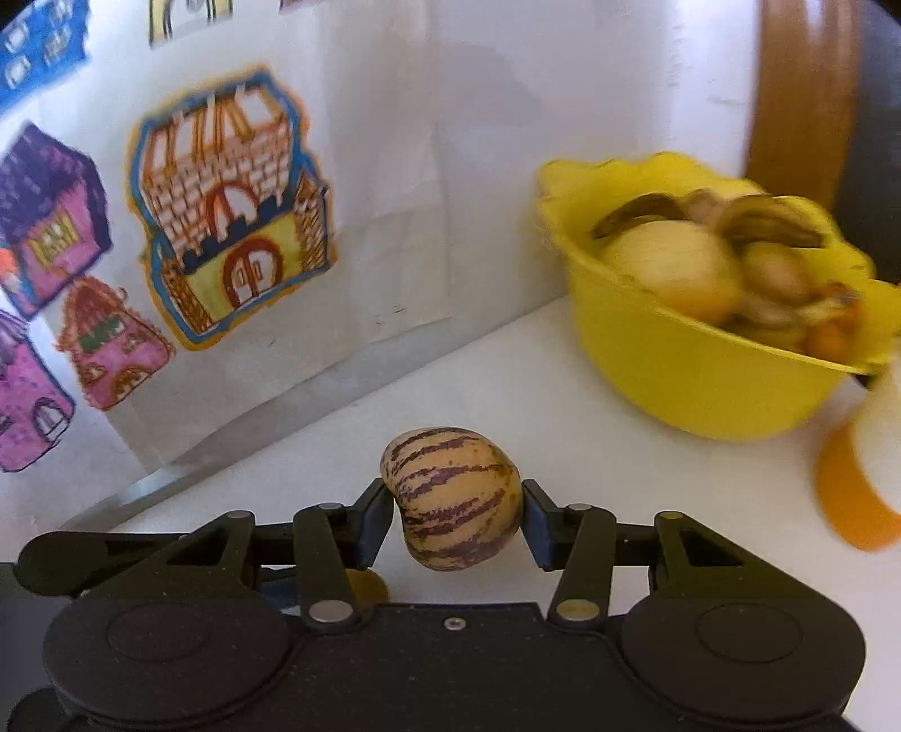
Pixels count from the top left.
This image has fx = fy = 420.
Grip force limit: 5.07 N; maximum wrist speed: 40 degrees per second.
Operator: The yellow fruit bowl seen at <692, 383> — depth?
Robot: 15.9 cm
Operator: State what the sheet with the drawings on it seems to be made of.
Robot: Paper, by the look of it.
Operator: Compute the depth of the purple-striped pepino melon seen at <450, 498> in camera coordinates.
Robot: 11.3 cm
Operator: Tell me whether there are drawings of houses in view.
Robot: Yes, there are colourful drawings of houses.
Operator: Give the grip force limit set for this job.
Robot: The grip force limit is 5.07 N.
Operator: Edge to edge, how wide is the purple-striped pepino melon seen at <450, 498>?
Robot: 3.7 cm
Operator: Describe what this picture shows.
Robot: A black gripper holds a striped fruit above a white surface, with a yellow container of produce and colourful drawings of houses behind it.
